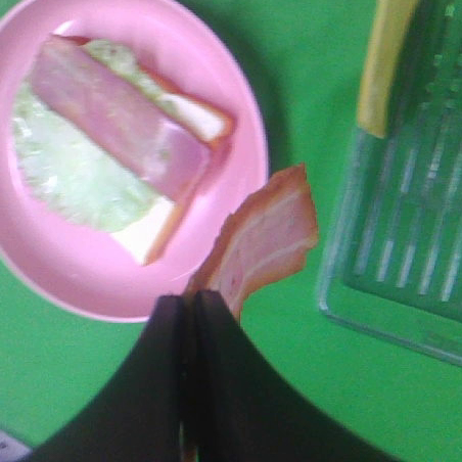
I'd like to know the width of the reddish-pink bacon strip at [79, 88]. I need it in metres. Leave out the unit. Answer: 0.041
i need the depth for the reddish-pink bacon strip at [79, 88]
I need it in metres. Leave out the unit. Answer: 0.309
